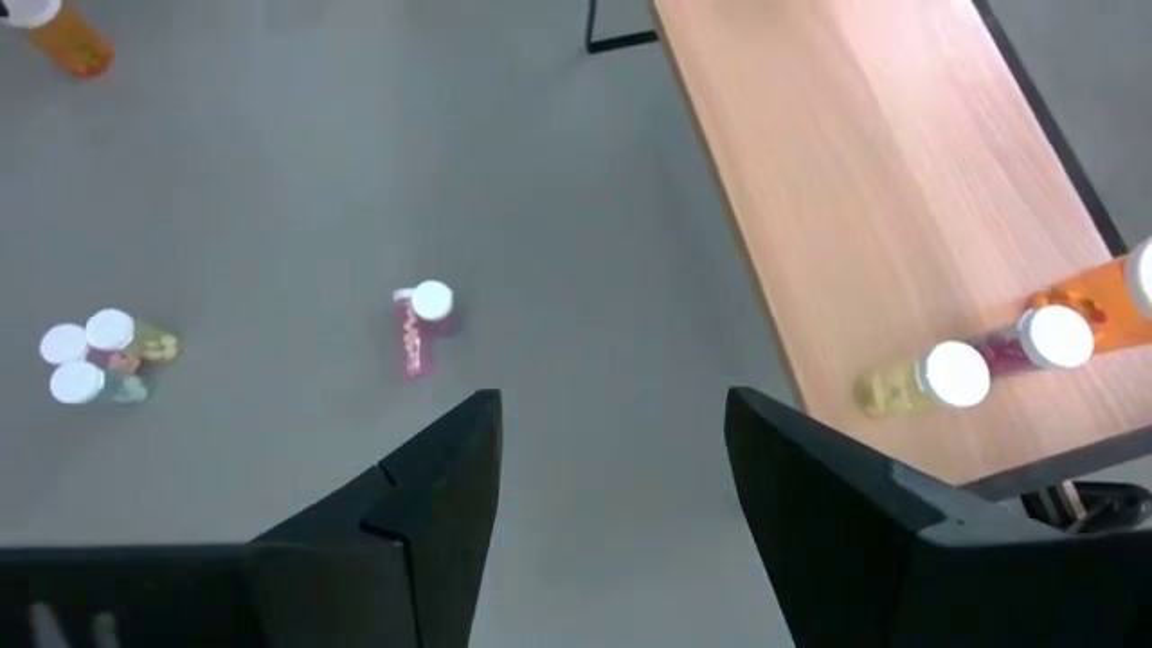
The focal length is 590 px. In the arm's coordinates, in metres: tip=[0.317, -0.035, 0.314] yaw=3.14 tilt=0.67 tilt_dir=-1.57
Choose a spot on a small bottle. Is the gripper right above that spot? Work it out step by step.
Small bottle: pixel (942, 378)
Where the gripper would land: (588, 489)
Gap right in the picture ≈ 0.137 m
Gap up in the picture ≈ 0.034 m
Picture right, in the arm's axes = (cos(yaw), sin(yaw)) = (cos(3.14), sin(3.14)) = (-1.000, 0.002)
Picture up, in the arm's axes = (-sin(yaw), cos(yaw)) = (-0.002, -1.000)
Move = gap right * picture right + gap up * picture up = 0.137 * (-1.000, 0.002) + 0.034 * (-0.002, -1.000) = (-0.137, -0.034) m
New position = tip + move = (0.317, -0.035) + (-0.137, -0.034) = (0.180, -0.069) m
Length of the move = sqrt((-0.137)^2 + (-0.034)^2) = 0.141 m
Lined up (within 0.02 m)? 0.141 >= 0.02, so no
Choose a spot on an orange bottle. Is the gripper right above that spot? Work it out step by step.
Orange bottle: pixel (1106, 290)
Where the gripper would land: (588, 489)
Gap right in the picture ≈ 0.228 m
Gap up in the picture ≈ 0.077 m
Picture right, in the arm's axes = (cos(yaw), sin(yaw)) = (cos(3.14), sin(3.14)) = (-1.000, 0.002)
Picture up, in the arm's axes = (-sin(yaw), cos(yaw)) = (-0.002, -1.000)
Move = gap right * picture right + gap up * picture up = 0.228 * (-1.000, 0.002) + 0.077 * (-0.002, -1.000) = (-0.228, -0.077) m
New position = tip + move = (0.317, -0.035) + (-0.228, -0.077) = (0.089, -0.112) m
Length of the move = sqrt((-0.228)^2 + (-0.077)^2) = 0.241 m
Lined up (within 0.02 m)? 0.241 >= 0.02, so no
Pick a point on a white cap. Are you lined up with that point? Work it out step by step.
White cap: pixel (1057, 341)
Where the gripper would land: (588, 489)
Gap right in the picture ≈ 0.188 m
Gap up in the picture ≈ 0.050 m
Picture right, in the arm's axes = (cos(yaw), sin(yaw)) = (cos(3.14), sin(3.14)) = (-1.000, 0.002)
Picture up, in the arm's axes = (-sin(yaw), cos(yaw)) = (-0.002, -1.000)
Move = gap right * picture right + gap up * picture up = 0.188 * (-1.000, 0.002) + 0.050 * (-0.002, -1.000) = (-0.188, -0.050) m
New position = tip + move = (0.317, -0.035) + (-0.188, -0.050) = (0.129, -0.085) m
Length of the move = sqrt((-0.188)^2 + (-0.050)^2) = 0.195 m
Lined up (within 0.02 m)? 0.195 >= 0.02, so no
